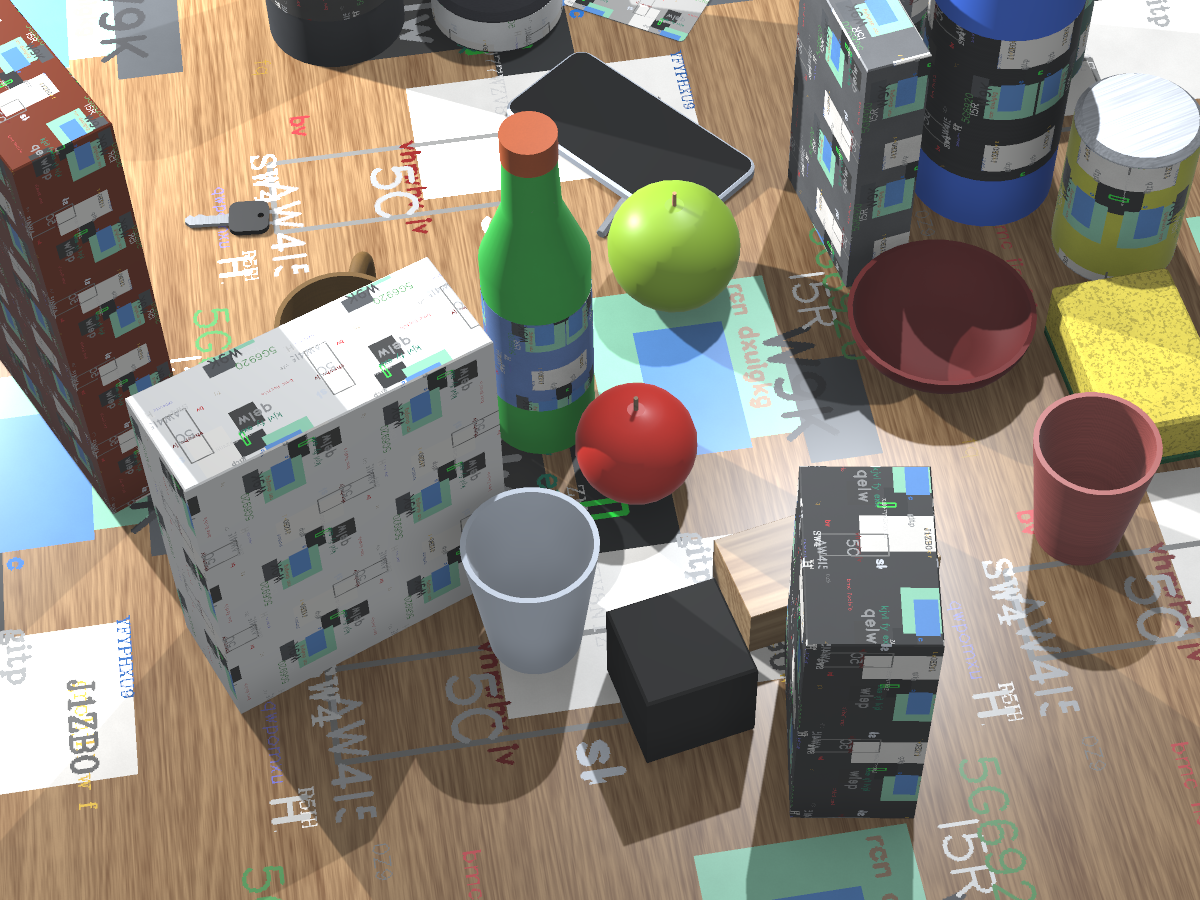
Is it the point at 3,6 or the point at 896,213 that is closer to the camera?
the point at 3,6

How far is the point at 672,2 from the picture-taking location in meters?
1.65

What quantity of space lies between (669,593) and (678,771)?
0.305 feet

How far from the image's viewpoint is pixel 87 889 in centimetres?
128.0

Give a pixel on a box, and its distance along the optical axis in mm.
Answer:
(324, 479), 1229 mm

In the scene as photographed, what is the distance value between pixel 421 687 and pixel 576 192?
1.185 feet

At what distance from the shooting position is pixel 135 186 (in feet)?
5.13

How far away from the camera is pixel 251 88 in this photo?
1.61 m

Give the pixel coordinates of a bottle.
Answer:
(537, 293)

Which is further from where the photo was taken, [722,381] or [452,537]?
[722,381]

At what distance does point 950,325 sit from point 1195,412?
0.16m

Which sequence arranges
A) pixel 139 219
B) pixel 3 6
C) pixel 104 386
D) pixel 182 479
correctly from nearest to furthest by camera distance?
pixel 182 479
pixel 3 6
pixel 104 386
pixel 139 219

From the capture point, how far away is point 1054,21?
1.40 meters

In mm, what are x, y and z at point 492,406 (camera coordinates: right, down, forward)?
(-54, -22, 1264)

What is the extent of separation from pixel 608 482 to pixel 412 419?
0.584 feet

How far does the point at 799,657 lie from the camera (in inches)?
47.91

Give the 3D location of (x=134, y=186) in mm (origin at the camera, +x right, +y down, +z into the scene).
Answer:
(-287, -163, 1564)

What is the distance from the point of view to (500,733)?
1.33 m

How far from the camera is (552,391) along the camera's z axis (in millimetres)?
1392
